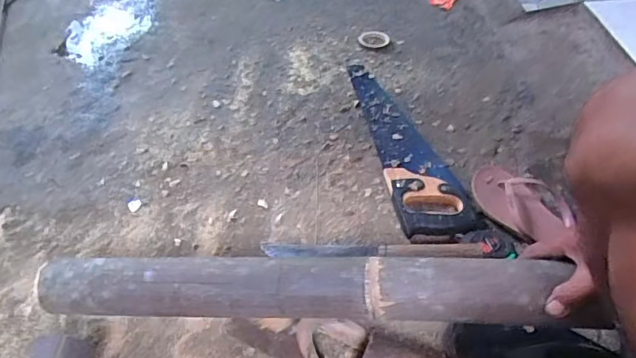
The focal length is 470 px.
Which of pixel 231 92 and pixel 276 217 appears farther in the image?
pixel 231 92

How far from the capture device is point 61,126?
35.42 inches

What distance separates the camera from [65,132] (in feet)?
2.924

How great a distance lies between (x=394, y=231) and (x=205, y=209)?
306mm

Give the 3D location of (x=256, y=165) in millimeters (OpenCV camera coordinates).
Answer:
(-109, -24, 835)

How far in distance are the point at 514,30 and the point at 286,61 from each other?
19.98 inches

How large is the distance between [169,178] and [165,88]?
0.788 ft

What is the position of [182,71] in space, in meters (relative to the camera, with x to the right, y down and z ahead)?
(-0.290, -0.229, 1.004)

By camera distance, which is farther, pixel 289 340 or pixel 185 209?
pixel 185 209

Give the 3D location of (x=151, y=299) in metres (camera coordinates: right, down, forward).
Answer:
(-0.193, 0.140, 0.545)

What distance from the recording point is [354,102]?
3.064 ft

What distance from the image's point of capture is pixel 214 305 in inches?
21.13

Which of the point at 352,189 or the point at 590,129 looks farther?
the point at 352,189

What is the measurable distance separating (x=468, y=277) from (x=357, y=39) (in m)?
0.699

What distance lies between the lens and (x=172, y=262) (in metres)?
0.552

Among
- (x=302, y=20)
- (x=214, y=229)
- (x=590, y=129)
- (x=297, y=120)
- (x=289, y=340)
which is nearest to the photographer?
(x=590, y=129)

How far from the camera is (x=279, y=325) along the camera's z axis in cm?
56.8

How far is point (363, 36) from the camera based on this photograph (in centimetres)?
107.1

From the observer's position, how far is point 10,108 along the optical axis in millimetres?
924

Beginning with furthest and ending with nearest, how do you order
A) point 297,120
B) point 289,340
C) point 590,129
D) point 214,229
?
point 297,120
point 214,229
point 289,340
point 590,129

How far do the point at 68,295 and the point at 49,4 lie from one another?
986 millimetres

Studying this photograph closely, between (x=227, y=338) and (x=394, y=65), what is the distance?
2.158ft

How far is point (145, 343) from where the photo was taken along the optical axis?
2.023 feet
